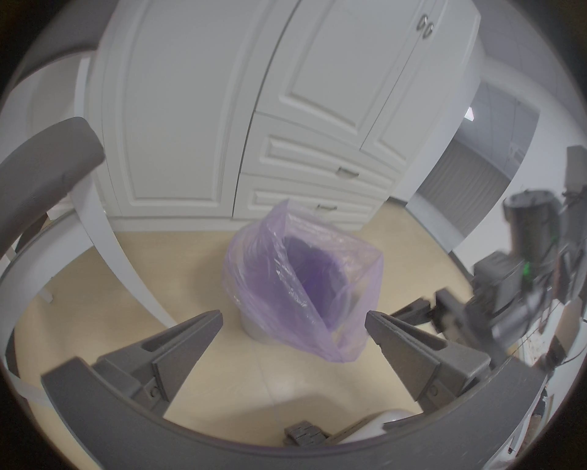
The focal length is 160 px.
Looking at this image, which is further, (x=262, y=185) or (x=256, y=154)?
(x=262, y=185)

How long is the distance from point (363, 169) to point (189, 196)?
657mm

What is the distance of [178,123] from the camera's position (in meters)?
0.28

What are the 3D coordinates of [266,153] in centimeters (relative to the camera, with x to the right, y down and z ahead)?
(-8.0, -24.2, 43.0)

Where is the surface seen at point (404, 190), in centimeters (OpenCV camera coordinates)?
(151.3, -61.6, 183.9)

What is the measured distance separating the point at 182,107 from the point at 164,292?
49.1 cm

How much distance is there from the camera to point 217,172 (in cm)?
41.9

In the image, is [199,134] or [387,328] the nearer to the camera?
[387,328]

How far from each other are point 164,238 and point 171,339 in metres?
0.59

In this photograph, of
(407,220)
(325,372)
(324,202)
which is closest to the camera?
(325,372)

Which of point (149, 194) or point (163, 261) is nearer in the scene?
point (149, 194)

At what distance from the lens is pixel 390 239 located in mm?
1120

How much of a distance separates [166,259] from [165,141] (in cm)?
35.8

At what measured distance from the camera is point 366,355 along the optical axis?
0.44m

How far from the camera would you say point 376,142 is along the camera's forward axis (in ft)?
1.70

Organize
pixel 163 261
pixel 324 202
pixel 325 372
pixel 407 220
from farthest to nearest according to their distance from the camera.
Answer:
1. pixel 407 220
2. pixel 324 202
3. pixel 163 261
4. pixel 325 372

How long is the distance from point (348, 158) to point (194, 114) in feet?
1.67

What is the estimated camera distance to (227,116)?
317 millimetres

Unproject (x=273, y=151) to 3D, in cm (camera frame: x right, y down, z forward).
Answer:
(-6.0, -24.7, 43.4)

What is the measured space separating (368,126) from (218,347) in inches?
32.43

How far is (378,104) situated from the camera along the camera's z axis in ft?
1.31

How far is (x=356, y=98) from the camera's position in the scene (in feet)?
1.21

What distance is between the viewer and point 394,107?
41.8 cm
